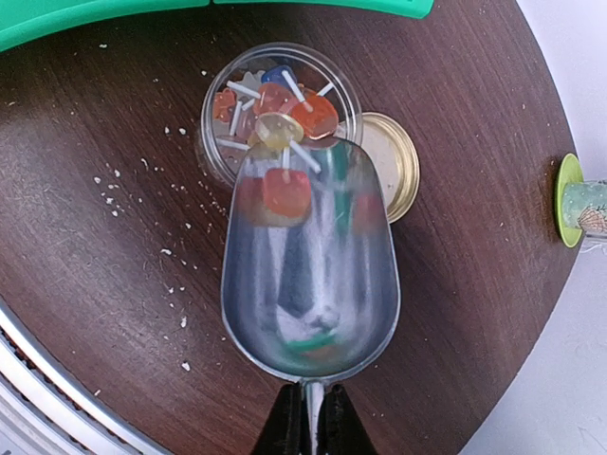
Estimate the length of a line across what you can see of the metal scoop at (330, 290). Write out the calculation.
Actual span ≈ 5.7 cm
Edge pixels: (222, 309), (397, 280)
Apparent span = √((397 − 222)² + (309 − 280)²) = 177 px
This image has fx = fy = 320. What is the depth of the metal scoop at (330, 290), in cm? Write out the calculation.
Distance from the camera = focal length × actual span / apparent span = 320 × 5.7 / 177 = 10.3 cm
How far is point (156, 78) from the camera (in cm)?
17.4
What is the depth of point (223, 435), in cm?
20.6
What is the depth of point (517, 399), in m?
0.37
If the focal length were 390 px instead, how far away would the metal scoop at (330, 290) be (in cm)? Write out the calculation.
Distance from the camera = focal length × actual span / apparent span = 390 × 5.7 / 177 = 12.6 cm
